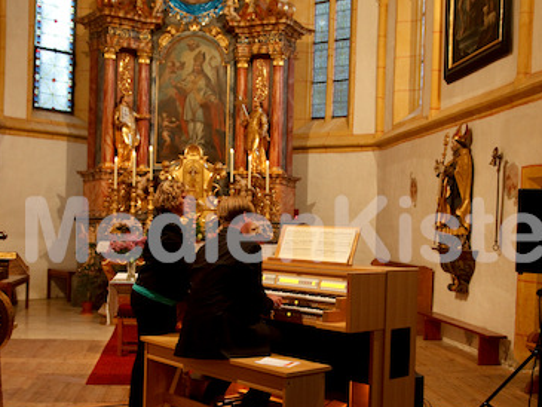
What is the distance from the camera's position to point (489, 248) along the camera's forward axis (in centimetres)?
878

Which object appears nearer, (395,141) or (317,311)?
(317,311)

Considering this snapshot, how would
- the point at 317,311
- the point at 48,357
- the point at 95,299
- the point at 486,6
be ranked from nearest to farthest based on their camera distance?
the point at 317,311 < the point at 48,357 < the point at 486,6 < the point at 95,299

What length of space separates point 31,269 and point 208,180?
3811mm

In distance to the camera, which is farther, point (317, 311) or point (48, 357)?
point (48, 357)

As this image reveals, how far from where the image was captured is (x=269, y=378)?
403 cm

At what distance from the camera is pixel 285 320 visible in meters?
4.59

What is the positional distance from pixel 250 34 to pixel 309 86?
199 centimetres

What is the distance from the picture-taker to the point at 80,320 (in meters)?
10.5

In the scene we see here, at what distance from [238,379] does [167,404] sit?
104cm

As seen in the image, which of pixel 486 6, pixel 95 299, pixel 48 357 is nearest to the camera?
pixel 48 357

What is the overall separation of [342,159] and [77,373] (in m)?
8.12

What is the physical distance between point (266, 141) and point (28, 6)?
5246mm

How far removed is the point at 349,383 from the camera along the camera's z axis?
522 centimetres

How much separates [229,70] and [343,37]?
2.58 meters

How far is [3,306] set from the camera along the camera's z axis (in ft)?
11.7

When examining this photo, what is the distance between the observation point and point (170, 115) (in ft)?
42.1

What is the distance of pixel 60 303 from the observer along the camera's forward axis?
1230 centimetres

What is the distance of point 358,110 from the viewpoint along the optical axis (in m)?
13.7

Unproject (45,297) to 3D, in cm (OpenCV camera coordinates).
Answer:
(-430, 179, 1287)

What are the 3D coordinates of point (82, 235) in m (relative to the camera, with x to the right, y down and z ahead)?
(-3.39, 0.57, 12.22)

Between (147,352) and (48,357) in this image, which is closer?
(147,352)

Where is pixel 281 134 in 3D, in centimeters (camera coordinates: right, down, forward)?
(18, -126, 1272)
